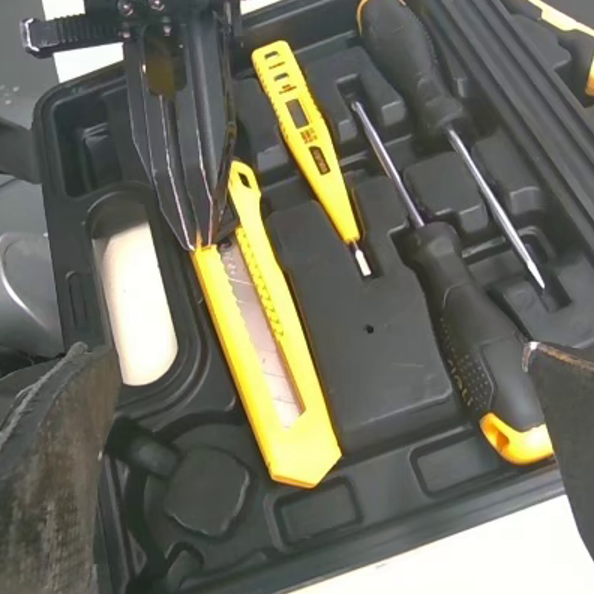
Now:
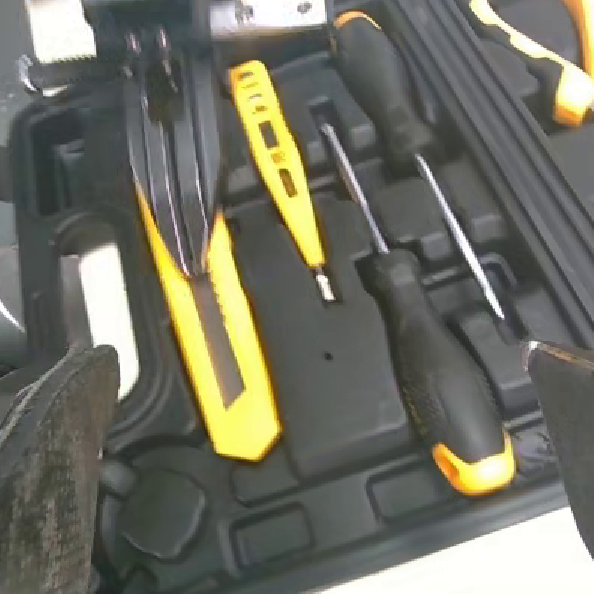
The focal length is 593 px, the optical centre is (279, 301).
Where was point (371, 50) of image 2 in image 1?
[399, 26]
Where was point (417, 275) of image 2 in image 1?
[456, 247]
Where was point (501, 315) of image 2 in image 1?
[542, 285]
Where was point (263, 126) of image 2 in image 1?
[290, 104]
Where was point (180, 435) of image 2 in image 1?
[223, 412]
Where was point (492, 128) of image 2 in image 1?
[526, 100]
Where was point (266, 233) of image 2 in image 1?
[299, 210]
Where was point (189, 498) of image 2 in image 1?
[234, 475]
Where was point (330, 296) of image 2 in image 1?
[368, 270]
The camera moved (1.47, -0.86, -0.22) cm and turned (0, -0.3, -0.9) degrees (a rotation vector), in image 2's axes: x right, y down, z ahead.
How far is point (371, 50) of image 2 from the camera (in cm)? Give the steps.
In image 1: (399, 26)
Lens distortion: small
Without the rotation = (399, 26) rotated by (0, 0.3, 0.9) degrees = (407, 28)
Parallax in x = 407 - 371 = 36 px
Pixels from centre = 407 - 279 = 128 px
Depth = (focal length × move right - pixels from centre × move ahead) / parallax = (593 × 1.47 - 128 × (-0.22)) / 36 = (871.71 - (-28.16)) / 36 = 899.87 / 36 = 25.0 cm
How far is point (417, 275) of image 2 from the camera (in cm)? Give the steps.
In image 1: (456, 247)
Lens distortion: small
Without the rotation = (456, 247) rotated by (0, 0.3, 0.9) degrees = (460, 250)
Parallax in x = 460 - 417 = 43 px
Pixels from centre = 460 - 279 = 181 px
Depth = (focal length × move right - pixels from centre × move ahead) / parallax = (593 × 1.47 - 181 × (-0.22)) / 43 = (871.71 - (-39.82)) / 43 = 911.53 / 43 = 21.2 cm
